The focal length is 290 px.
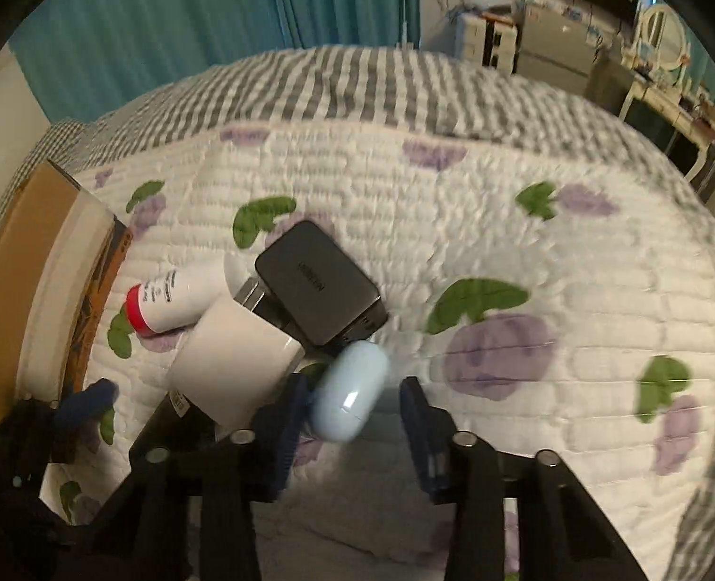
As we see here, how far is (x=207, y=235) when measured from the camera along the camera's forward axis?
0.18 metres

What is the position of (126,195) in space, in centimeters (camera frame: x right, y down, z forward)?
(-22.3, -9.7, 20.8)

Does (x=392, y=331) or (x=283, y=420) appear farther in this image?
(x=392, y=331)

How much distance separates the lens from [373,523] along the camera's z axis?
9.4cm

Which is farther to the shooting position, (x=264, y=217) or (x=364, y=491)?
(x=264, y=217)

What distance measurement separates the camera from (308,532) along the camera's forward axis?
0.352 ft

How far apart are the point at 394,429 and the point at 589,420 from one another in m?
0.09

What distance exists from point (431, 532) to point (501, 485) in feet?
0.17

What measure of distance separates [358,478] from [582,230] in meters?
0.17

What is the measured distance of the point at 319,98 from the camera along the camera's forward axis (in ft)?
0.70

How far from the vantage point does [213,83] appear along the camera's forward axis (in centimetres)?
25.2

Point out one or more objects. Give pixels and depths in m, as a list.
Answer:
- grey checked blanket (353, 84): 0.219 m
- pale blue case (349, 396): 0.109 m

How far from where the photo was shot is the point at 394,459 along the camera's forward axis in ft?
0.36

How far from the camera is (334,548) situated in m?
0.10

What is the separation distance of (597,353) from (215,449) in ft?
0.48

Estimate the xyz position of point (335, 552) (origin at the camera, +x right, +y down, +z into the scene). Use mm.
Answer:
(-10, 119, 93)

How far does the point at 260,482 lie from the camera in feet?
0.20

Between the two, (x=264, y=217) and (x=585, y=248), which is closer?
(x=585, y=248)
